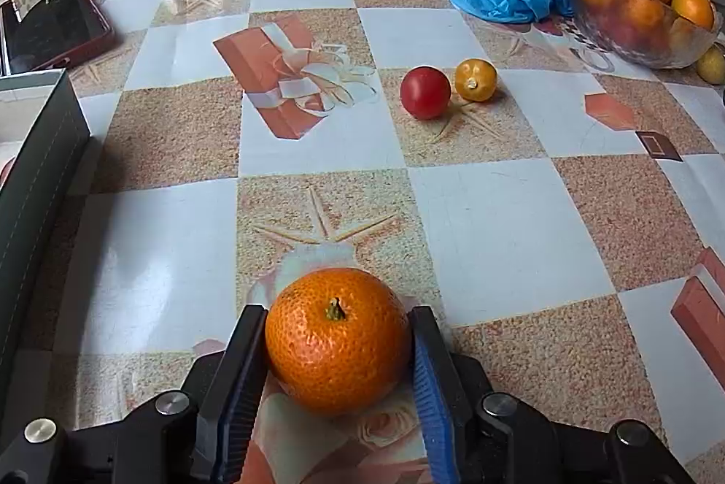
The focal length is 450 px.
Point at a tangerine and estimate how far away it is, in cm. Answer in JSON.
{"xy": [336, 328], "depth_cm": 10.1}
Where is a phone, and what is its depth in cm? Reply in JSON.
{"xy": [49, 25], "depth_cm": 23.5}
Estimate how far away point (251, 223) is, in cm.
15.1
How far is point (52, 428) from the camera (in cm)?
6.4
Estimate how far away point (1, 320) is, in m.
0.113
